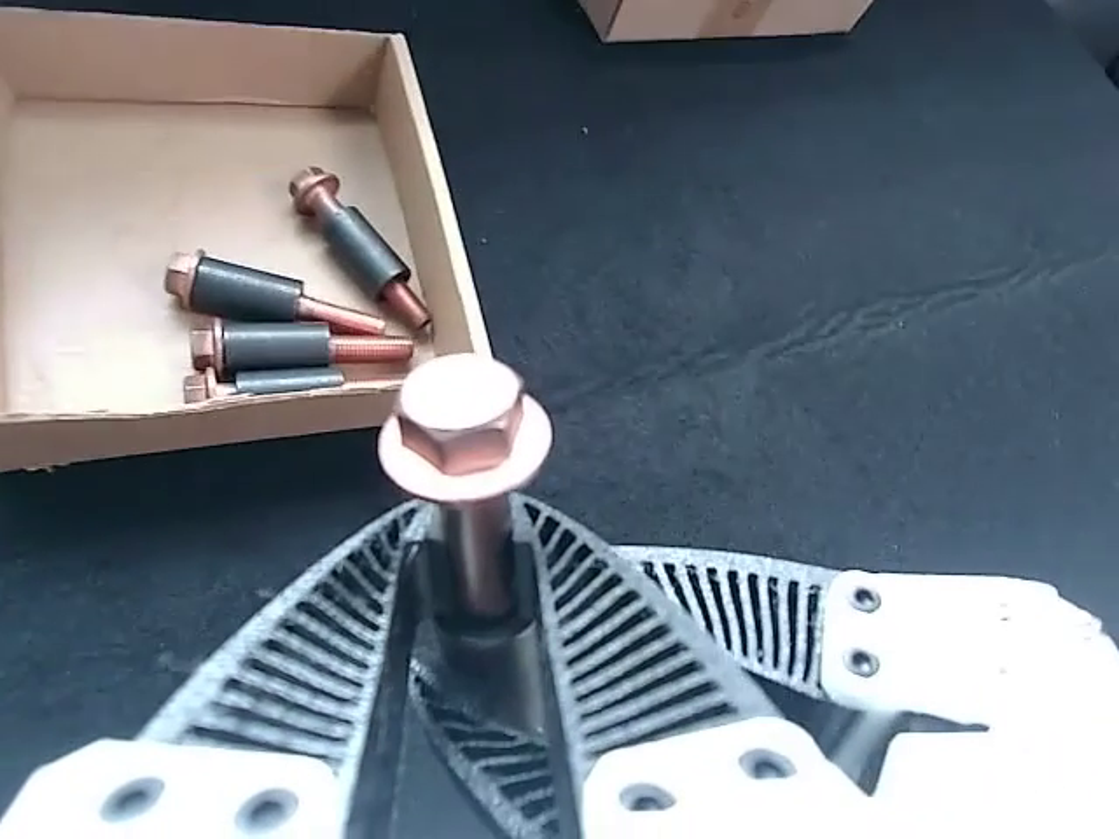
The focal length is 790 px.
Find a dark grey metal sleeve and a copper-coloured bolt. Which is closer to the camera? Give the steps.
Dark grey metal sleeve: pixel (254, 345), depth ≈ 24.4 cm
Copper-coloured bolt: pixel (355, 240), depth ≈ 27.4 cm
Compare the depths: 24.4 < 27.4
Closer to the camera: dark grey metal sleeve
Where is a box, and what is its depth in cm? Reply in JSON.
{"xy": [158, 138], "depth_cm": 29.0}
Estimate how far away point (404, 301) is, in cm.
27.7
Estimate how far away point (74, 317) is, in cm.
25.3
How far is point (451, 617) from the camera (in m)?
0.121
